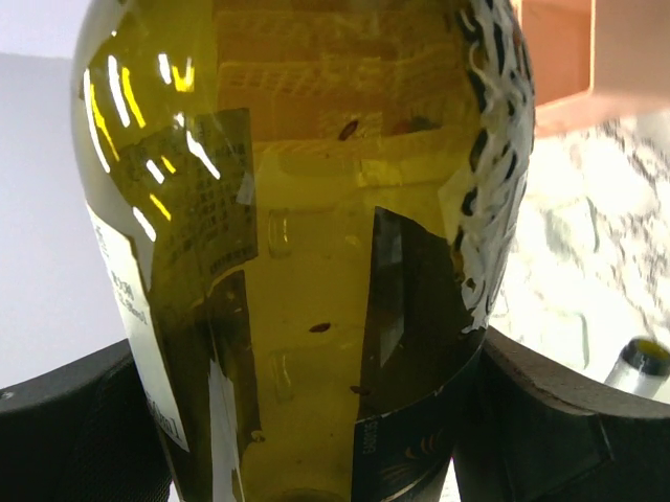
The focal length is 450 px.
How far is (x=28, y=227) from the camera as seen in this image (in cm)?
60.3

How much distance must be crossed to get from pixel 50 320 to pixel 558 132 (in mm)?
614

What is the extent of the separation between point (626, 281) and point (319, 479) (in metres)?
0.353

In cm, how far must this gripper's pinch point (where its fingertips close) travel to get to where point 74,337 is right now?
54.0

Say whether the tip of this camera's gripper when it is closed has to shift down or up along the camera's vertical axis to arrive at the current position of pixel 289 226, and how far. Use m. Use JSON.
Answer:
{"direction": "up", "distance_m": 0.024}

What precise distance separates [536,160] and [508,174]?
1.306 feet

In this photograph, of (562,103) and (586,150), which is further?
(586,150)

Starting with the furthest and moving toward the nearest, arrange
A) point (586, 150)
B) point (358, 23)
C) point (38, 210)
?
point (38, 210) → point (586, 150) → point (358, 23)

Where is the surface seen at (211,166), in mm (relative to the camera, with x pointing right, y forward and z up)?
(-17, 62, 11)

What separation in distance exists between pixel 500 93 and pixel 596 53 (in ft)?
0.834

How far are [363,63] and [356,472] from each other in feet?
0.210

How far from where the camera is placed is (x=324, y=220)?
0.063m

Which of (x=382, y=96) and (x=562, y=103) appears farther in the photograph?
(x=562, y=103)

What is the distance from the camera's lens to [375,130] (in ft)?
0.204

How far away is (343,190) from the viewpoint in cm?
6.3

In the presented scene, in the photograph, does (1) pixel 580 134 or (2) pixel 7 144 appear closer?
(1) pixel 580 134

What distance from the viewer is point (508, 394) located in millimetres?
85

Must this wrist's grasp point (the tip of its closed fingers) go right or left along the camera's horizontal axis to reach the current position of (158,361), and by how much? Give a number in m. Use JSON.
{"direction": "left", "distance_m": 0.023}

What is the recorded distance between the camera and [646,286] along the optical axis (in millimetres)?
329

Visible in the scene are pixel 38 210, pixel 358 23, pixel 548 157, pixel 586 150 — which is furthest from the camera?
pixel 38 210

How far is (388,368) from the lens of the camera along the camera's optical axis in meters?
0.071

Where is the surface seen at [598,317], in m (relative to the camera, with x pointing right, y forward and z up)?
(0.219, 0.371, -0.055)

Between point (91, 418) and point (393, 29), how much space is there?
7.9 centimetres

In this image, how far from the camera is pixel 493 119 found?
0.068m

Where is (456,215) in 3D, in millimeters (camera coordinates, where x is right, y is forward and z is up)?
(19, 69, 5)

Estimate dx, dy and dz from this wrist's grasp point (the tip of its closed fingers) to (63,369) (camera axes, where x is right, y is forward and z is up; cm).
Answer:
(-5.1, -5.6, -0.4)

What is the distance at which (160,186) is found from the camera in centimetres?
6.2
